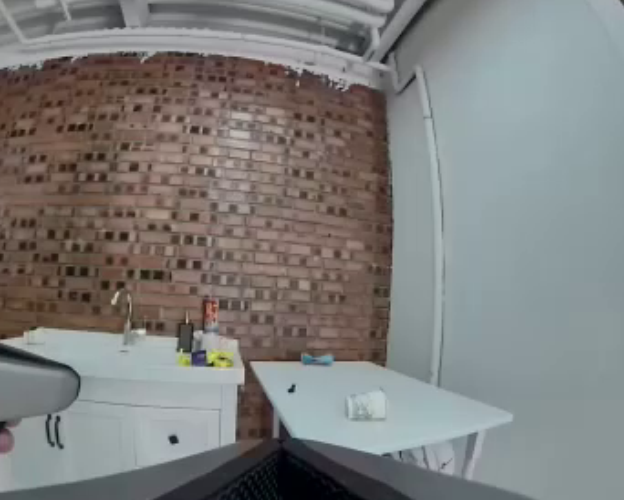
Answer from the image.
1. In terms of depth, which comes first from the camera: point (35, 241) or point (258, 99)? Reply in plain English.
Comparing how far point (35, 241) and point (258, 99) are from the camera, the nearer is point (35, 241).
2. What's the distance to point (108, 276) from the camera position? Reply in plain English.
The distance between the camera and point (108, 276) comes out to 109.7 cm.
3. what is distance of point (265, 104) to the camera
Reply in plain English.
The distance from the camera to point (265, 104) is 152.1 cm.
4. between point (108, 272) and point (504, 205) which is further from camera
Reply in plain English.
Of point (108, 272) and point (504, 205), the camera is farther from point (108, 272).
5. Estimate the distance from the camera to point (261, 283). Reply in plain English.
Point (261, 283) has a depth from the camera of 132.7 cm.
6. What's the as-the-crow-flies distance from point (265, 104) to point (108, 272)? Reply in plain English.
The 3D distance between point (265, 104) and point (108, 272) comes to 123.6 cm.
